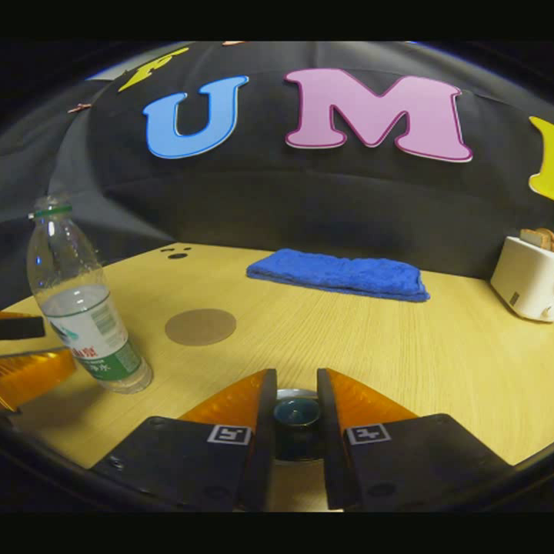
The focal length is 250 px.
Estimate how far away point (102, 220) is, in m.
0.715
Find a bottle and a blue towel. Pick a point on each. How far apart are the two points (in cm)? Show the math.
Bottle: at (104, 343), depth: about 15.6 cm
Blue towel: at (381, 278), depth: about 46.0 cm
Gap across the image: about 33.6 cm
Depth gap = 46.0 - 15.6 = 30.4 cm
Total distance = sqrt(gap across the image^2 + depth gap^2) = sqrt(33.6^2 + 30.4^2) = 45.3 cm
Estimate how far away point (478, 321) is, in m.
0.329
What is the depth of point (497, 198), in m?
0.380
